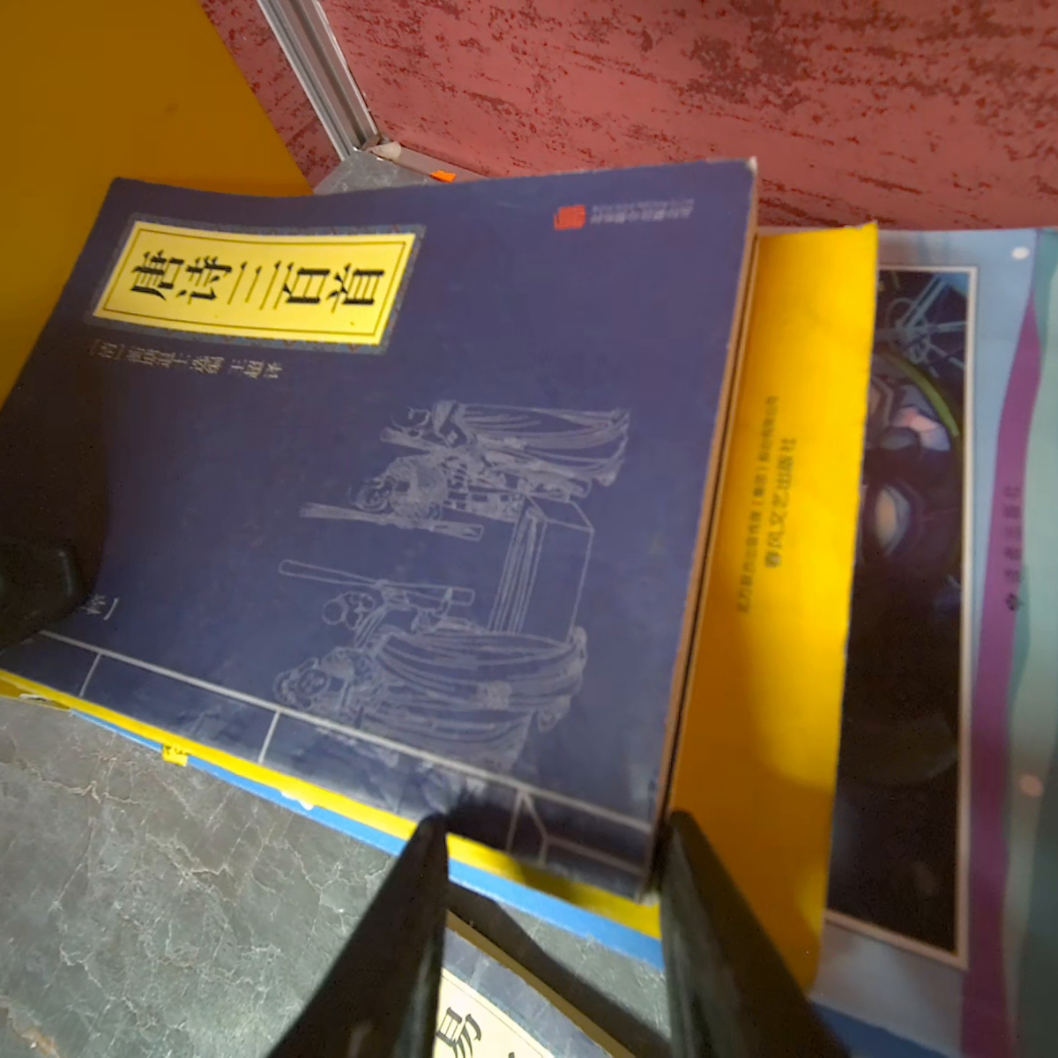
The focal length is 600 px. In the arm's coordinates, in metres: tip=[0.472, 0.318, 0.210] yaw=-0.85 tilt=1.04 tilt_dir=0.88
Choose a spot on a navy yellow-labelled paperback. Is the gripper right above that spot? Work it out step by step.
Navy yellow-labelled paperback: at (385, 513)
Going straight down, the gripper lands at: (537, 854)
Gap right in the image ≈ -0.029 m
Gap up in the image ≈ 0.056 m
Image right, in the arm's axes = (cos(yaw), sin(yaw)) = (cos(-0.85), sin(-0.85)) = (0.660, -0.751)
Image up, in the arm's axes = (-sin(yaw), cos(yaw)) = (0.751, 0.660)
Move = gap right × image right + gap up × image up = -0.029 × (0.660, -0.751) + 0.056 × (0.751, 0.660) = (0.023, 0.059) m
Goal = tip + move = (0.472, 0.318) + (0.023, 0.059) = (0.495, 0.377) m
Distance to move = √(0.023² + 0.059²) = 0.063 m
Lined up (within 0.02 m)? 0.063 ≥ 0.02, so no
